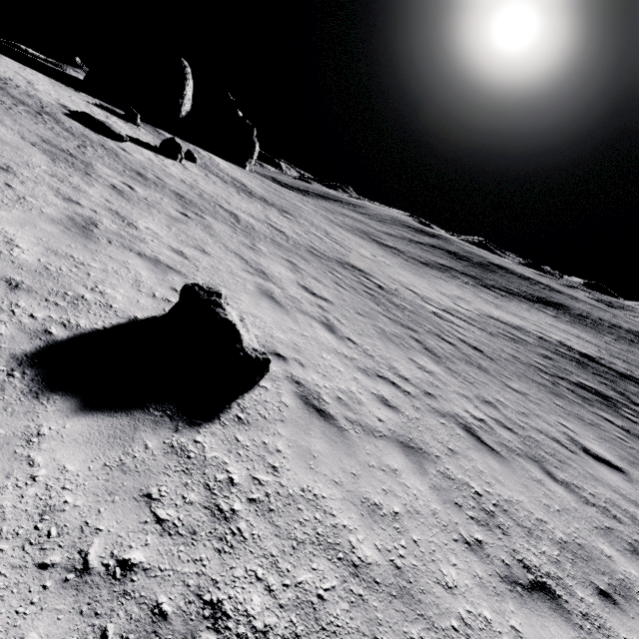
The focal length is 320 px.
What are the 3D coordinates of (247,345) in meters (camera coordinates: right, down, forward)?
(-1.08, 0.39, 4.76)

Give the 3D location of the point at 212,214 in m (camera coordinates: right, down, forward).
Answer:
(-4.51, -4.43, 13.43)

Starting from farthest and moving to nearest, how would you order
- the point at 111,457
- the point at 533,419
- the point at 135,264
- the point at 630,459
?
the point at 630,459, the point at 533,419, the point at 135,264, the point at 111,457

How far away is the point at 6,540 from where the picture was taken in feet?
6.61

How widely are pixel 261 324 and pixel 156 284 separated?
2.07 metres

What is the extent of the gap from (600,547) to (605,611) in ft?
5.45

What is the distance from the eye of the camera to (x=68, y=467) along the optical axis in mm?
2539

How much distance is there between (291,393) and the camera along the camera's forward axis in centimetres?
498

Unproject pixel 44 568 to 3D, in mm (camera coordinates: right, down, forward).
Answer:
(-1714, 1553, 1991)

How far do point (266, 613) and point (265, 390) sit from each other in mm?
2632

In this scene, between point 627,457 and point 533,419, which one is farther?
point 627,457

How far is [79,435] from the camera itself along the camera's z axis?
2.79 m

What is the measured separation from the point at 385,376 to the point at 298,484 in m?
4.36

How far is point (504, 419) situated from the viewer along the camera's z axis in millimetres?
8680

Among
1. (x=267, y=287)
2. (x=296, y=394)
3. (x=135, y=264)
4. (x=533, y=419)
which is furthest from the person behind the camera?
(x=533, y=419)

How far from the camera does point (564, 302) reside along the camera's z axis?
4569 centimetres

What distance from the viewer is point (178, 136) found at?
3281 centimetres

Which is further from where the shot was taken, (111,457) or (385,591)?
(385,591)

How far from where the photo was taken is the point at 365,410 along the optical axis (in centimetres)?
571

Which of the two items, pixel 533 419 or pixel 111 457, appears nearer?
pixel 111 457

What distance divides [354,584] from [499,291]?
42202 millimetres

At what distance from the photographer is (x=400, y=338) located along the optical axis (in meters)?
10.9

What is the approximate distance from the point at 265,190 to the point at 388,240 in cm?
1858
